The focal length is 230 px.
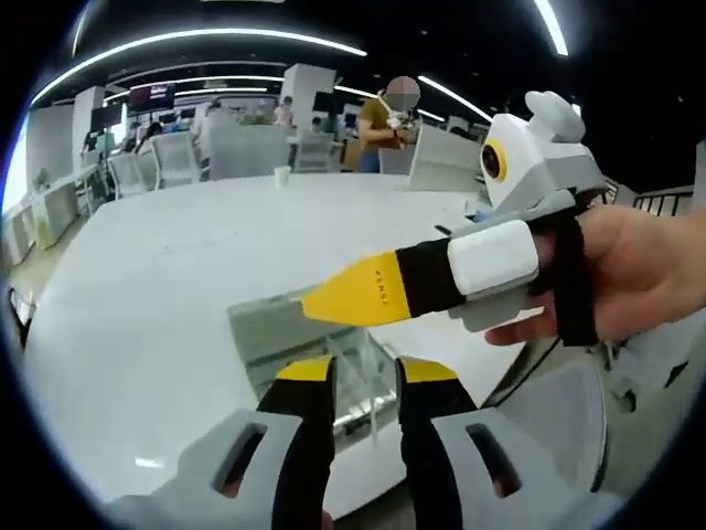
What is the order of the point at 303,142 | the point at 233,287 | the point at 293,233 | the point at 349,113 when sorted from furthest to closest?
the point at 349,113, the point at 303,142, the point at 293,233, the point at 233,287

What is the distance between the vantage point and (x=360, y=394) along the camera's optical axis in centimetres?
25.9

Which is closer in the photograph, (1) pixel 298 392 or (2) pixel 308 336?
(1) pixel 298 392

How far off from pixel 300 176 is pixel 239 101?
15.346 feet

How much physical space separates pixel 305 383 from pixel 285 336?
0.780ft

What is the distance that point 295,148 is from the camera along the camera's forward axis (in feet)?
8.520

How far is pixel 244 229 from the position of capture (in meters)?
0.562

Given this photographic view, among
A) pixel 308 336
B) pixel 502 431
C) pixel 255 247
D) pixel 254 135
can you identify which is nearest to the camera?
pixel 502 431

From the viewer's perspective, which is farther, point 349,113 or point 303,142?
point 349,113

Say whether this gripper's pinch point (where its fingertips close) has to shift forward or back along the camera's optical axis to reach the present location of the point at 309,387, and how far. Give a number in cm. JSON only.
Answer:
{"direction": "back", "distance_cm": 4.6}

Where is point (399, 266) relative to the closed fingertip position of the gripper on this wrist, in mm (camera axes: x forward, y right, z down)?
(-38, 16, -47)

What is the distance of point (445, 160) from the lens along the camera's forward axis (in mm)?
1249

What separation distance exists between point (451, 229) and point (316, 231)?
0.494 m

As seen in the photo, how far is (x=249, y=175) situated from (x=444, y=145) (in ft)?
3.589

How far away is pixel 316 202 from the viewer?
802 mm

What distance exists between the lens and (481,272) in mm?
76

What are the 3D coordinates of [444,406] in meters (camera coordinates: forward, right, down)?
(0.062, 0.027, 0.050)

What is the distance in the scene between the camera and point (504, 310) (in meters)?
0.090

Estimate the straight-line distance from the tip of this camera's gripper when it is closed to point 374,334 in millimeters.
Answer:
242

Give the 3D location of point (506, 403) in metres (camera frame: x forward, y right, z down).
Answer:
(0.231, 0.199, 0.204)

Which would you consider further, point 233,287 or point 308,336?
point 233,287

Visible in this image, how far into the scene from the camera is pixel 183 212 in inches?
23.00

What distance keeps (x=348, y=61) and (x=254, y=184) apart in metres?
4.574

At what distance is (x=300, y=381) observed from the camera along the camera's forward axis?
0.082 metres

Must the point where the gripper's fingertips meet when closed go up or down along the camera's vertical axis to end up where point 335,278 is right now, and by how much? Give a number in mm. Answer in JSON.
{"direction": "up", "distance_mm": 41}

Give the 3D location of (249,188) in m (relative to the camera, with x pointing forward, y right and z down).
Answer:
(0.846, -0.460, -0.276)

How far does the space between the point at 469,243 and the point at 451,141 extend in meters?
1.401
